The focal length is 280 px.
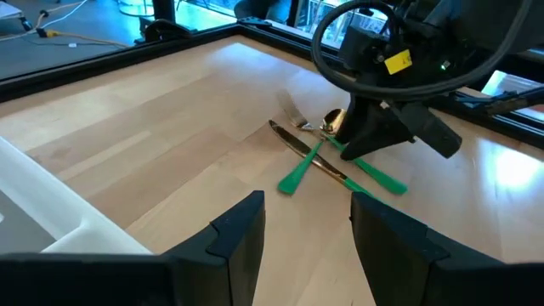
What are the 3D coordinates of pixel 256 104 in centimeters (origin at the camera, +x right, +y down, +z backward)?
(-2.7, -7.5, -40.1)

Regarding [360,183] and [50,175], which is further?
[360,183]

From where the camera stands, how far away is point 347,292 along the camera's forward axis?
0.676 ft

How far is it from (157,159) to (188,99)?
12.9 centimetres

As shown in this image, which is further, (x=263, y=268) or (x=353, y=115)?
(x=353, y=115)

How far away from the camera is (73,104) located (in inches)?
13.02

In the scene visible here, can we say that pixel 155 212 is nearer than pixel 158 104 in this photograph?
Yes

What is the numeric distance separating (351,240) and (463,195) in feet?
0.551

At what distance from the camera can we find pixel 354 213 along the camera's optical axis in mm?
98

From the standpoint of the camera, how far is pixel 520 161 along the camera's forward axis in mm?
395

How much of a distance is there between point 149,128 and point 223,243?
0.291m

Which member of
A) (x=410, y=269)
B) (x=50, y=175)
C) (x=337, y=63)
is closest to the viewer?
(x=410, y=269)

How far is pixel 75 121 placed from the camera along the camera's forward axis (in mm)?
307

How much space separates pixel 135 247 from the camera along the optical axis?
0.154 metres

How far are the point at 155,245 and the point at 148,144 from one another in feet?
0.414

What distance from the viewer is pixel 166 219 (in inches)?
9.02

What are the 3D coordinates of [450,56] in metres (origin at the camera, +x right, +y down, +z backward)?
(0.151, -0.085, -0.234)

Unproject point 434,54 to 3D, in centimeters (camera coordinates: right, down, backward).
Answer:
(14.1, -8.9, -24.0)

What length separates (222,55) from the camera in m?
0.518

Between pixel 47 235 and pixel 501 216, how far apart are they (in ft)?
1.399

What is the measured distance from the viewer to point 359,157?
0.339 m

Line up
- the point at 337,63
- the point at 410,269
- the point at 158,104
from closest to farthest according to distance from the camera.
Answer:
the point at 410,269 < the point at 158,104 < the point at 337,63

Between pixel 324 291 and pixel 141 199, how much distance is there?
0.171m
